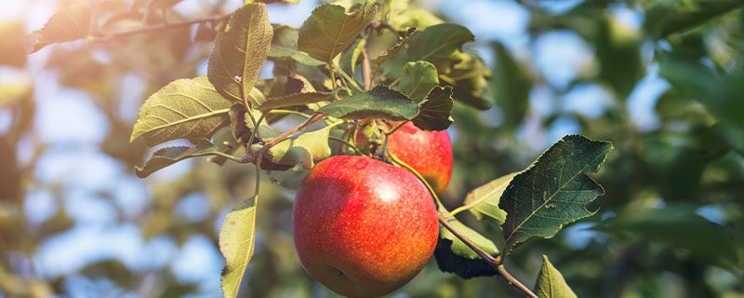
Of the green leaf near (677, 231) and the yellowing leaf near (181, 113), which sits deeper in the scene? the green leaf
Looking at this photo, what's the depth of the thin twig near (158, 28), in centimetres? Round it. 45 cm
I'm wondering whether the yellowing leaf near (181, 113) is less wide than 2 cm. no
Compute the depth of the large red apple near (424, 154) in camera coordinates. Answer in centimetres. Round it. 44 cm
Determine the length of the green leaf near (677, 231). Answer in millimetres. 101 mm
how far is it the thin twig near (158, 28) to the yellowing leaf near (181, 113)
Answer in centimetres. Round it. 11 cm
